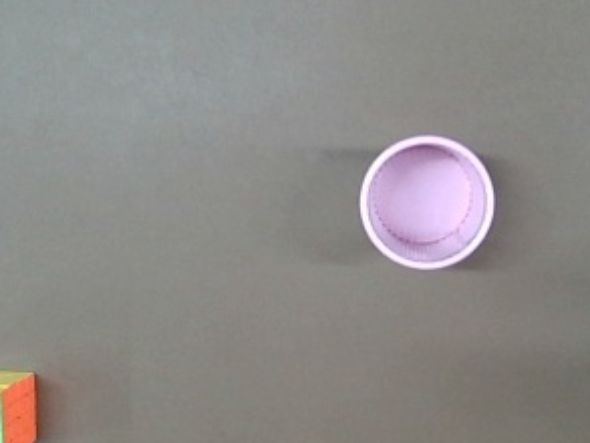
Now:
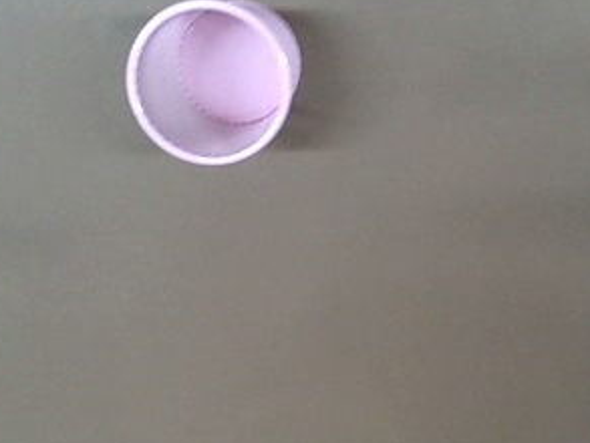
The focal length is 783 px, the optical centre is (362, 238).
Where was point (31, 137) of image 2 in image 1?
[238, 241]
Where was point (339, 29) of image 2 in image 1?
[511, 173]
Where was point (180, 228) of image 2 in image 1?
[354, 330]
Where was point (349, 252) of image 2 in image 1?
[499, 363]
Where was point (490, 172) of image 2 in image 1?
out of view
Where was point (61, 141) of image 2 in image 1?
[264, 247]
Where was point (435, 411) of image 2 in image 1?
out of view
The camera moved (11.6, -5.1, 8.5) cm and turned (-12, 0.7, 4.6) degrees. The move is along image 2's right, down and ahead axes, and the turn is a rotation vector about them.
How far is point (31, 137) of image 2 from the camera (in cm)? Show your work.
Same point in image 1: (238, 241)
Lens distortion: small
Corrected for the turn = (238, 241) rotated by (12, -0.7, -4.6) degrees = (220, 85)
Shift in x = 220 − 31 = 189 px
Pixels from centre = 220 − 362 = -142 px
Depth = (focal length × move right − pixels from centre × move ahead) / shift = (783 × 11.6 − (-142) × 8.5) / 189 = (9082.8 − (-1207)) / 189 = 10289.8 / 189 = 54.4 cm
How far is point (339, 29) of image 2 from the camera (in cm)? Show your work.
Same point in image 1: (511, 173)
Lens distortion: small
Corrected for the turn = (511, 173) rotated by (12, -0.7, -4.6) degrees = (494, -9)
Shift in x = 494 − 339 = 155 px
Pixels from centre = 494 − 362 = 132 px
Depth = (focal length × move right − pixels from centre × move ahead) / shift = (783 × 11.6 − 132 × 8.5) / 155 = (9082.8 − 1122) / 155 = 7960.8 / 155 = 51.4 cm
